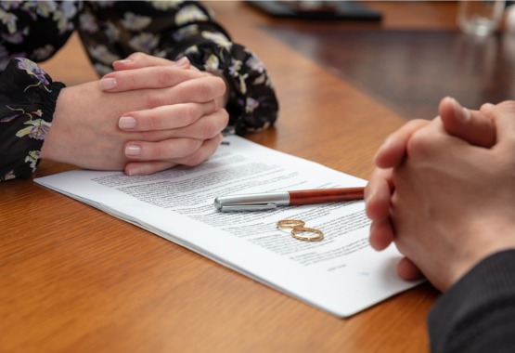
Where along the depth axis is the pair of wedding rings, counting from the camera (cm)? Return JSON. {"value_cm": 71.7}
What's the distance from my viewpoint to the red-brown pen barrel (cm)? Return JSON. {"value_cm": 76.9}
How far is the spot at (187, 240) from where the picture was taken (cm)? Return JSON. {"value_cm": 69.8}
